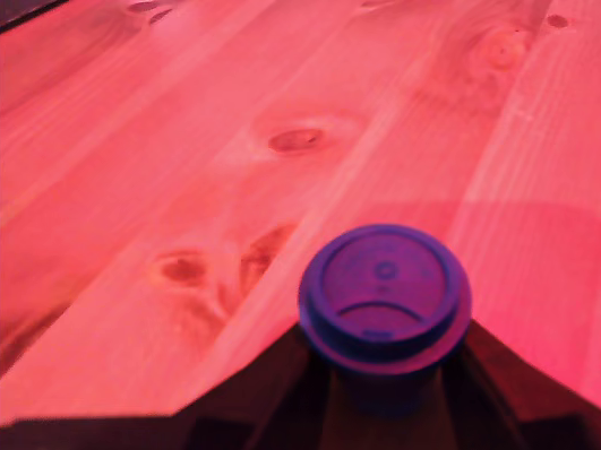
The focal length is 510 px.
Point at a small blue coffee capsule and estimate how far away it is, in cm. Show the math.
Position in the image: (385, 295)
Endpoints: (336, 239), (436, 370)
Size in pixels = √((436 - 336)² + (370 - 239)²) = 165 px
Actual size ≈ 3.4 cm
Depth = focal length × actual size / size in pixels = 510 × 3.4 / 165 = 10.5 cm
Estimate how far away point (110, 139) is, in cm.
20.5
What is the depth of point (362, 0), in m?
0.279
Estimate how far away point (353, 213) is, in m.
0.173
